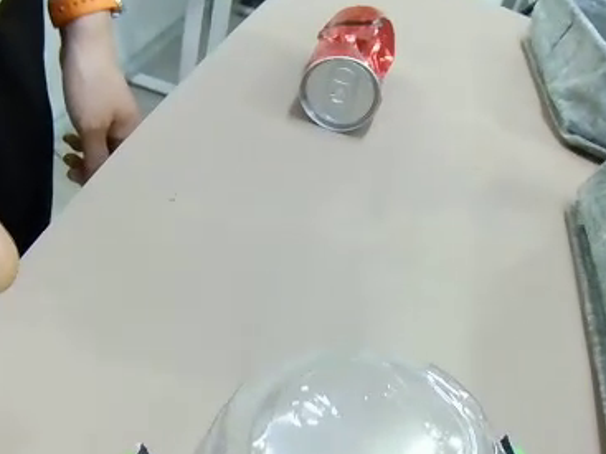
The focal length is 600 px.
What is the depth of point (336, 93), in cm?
35.9
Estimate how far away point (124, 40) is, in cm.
198.1
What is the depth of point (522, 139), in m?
0.427
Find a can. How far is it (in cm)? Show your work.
Location: (340, 89)
Edges: (311, 56), (384, 78)
Apparent size = √((384 - 311)² + (78 - 56)²) = 76 px
True size ≈ 4.7 cm
Depth = focal length · true size / apparent size = 600 · 4.7 / 76 = 37.1 cm
